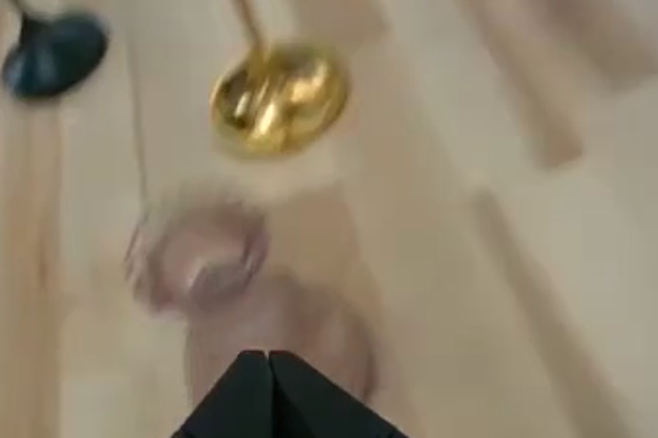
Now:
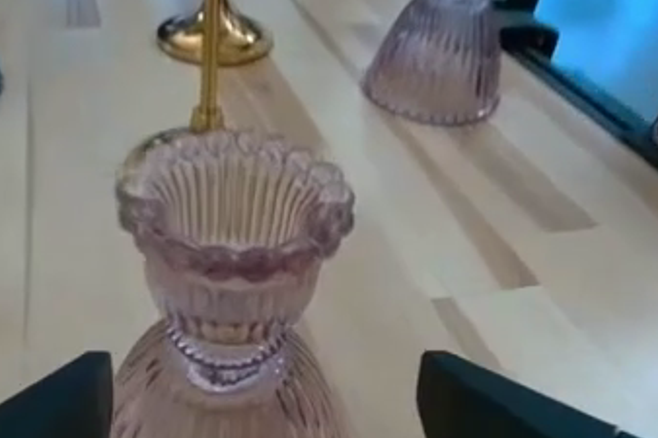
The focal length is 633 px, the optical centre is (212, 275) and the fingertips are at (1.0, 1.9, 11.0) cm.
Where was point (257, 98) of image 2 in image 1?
out of view
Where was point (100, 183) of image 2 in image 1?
[194, 117]
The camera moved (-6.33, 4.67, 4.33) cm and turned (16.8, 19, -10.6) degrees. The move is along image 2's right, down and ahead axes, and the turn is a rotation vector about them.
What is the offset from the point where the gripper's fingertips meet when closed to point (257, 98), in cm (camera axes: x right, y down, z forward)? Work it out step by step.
Same point in image 1: out of view, so can't triangulate
Depth by eye ≈ 32.9 cm
Right of the camera = (x - centre x) × depth / focal length = (257 - 212) × 32.9 / 633 = 2.3 cm
Down from the camera = (y - centre y) × depth / focal length = (98 - 275) × 32.9 / 633 = -9.2 cm
From the fingertips = (right, down, depth) - fingertips = (2.3, -9.2, 32.9) - (1.0, 1.9, 11.0) = (1.3, -11.1, 21.9) cm
Between the fingers? no
